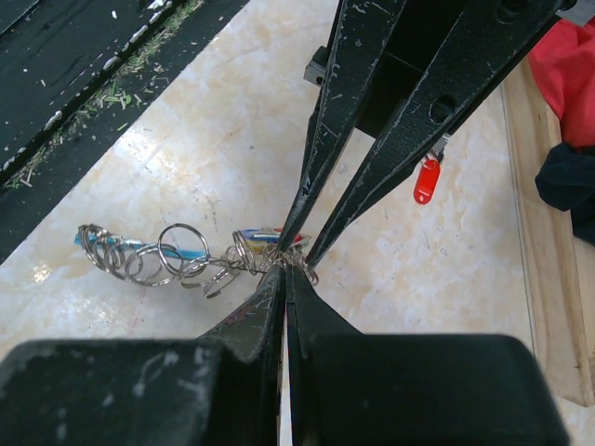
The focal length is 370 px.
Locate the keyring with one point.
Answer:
[177,253]

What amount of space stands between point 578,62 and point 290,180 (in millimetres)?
302

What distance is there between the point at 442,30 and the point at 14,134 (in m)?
0.295

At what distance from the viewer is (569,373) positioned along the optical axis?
0.393m

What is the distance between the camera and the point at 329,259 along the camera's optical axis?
34.9 cm

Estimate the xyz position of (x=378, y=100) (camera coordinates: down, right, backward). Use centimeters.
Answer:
(-5.7, 3.7, -16.6)

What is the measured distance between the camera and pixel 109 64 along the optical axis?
0.950ft

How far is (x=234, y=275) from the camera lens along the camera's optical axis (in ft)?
1.043

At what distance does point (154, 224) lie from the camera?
0.983ft

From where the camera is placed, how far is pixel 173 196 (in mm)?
305

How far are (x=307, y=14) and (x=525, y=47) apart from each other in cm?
28.0

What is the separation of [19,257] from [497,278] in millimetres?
463

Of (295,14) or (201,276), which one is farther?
(295,14)

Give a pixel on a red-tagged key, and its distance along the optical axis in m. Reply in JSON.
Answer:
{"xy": [425, 179], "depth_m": 0.381}

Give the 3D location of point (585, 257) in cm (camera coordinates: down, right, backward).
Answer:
(4.0, 36.1, -45.2)

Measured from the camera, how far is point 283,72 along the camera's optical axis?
1.104 ft

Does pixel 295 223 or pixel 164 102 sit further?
pixel 164 102

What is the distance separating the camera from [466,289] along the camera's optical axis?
40.0 centimetres

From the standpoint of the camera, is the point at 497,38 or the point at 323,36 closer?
the point at 497,38
